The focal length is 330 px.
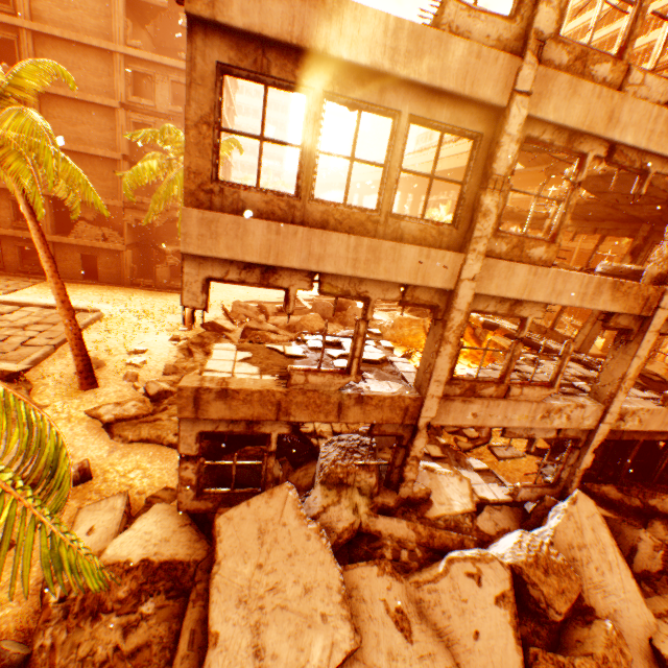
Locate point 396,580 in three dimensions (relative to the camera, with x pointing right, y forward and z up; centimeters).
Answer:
(119, 641, -473)

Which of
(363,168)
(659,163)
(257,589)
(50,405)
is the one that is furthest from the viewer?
(363,168)

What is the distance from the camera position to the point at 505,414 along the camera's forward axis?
772 cm

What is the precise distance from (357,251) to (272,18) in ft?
10.7

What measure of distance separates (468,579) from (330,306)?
17.1 metres

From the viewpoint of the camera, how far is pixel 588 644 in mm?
5895

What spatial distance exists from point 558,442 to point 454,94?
11.9m

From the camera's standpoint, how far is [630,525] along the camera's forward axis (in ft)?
25.6

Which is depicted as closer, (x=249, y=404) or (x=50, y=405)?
(x=249, y=404)

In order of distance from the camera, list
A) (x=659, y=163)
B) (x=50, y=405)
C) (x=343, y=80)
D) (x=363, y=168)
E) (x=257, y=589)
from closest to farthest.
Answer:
(x=343, y=80), (x=257, y=589), (x=659, y=163), (x=50, y=405), (x=363, y=168)

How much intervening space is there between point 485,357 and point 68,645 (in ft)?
64.8

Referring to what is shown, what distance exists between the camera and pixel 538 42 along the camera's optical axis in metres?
5.11

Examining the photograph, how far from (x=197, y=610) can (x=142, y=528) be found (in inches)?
82.5

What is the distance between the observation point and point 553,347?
12.5 m

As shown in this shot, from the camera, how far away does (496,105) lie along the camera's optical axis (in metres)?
5.34

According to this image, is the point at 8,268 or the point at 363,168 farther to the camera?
the point at 363,168

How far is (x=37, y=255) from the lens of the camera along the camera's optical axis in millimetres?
30516

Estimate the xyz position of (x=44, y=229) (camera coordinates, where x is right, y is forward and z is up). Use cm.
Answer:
(-2062, 2378, 747)

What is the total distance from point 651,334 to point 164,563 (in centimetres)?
1131

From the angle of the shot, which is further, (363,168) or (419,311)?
(363,168)

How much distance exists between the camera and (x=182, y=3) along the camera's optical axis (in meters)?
4.47

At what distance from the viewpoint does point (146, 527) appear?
6734mm

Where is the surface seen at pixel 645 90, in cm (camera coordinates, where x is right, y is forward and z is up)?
(543, 582, 424)
